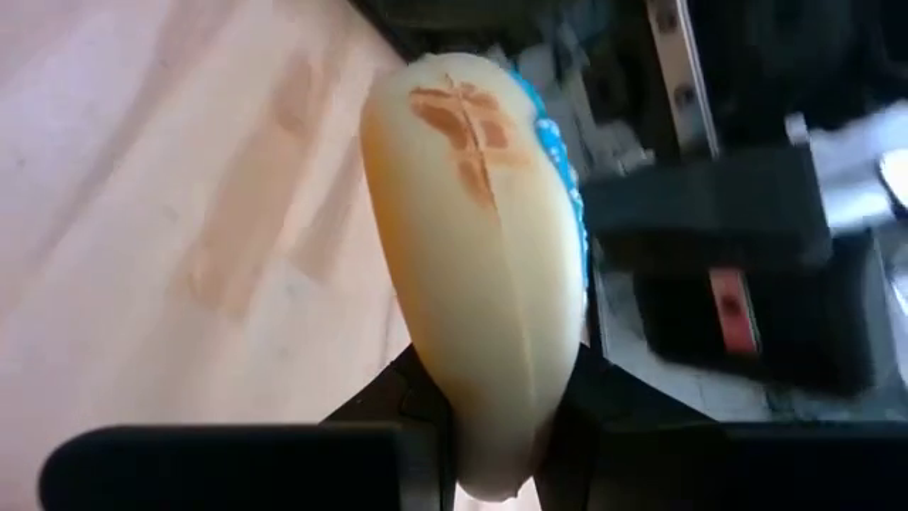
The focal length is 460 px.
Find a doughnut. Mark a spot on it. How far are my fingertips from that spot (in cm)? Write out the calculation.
Where the fingertips would meet: pixel (496, 331), depth: about 10.9 cm
Doughnut: pixel (483, 240), depth: about 6.6 cm
Ahead = object depth - fingertip depth = 6.6 - 10.9 = -4.3 cm
Right of the fingertips: about -0.6 cm
Down from the fingertips: about -2.0 cm
Total distance = sqrt(ahead^2 + right^2 + down^2) = sqrt((-4.3)^2 + (-0.6)^2 + (-2.0)^2) = 4.8 cm
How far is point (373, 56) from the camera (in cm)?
42.6
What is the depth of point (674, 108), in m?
0.125
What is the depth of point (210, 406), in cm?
21.8
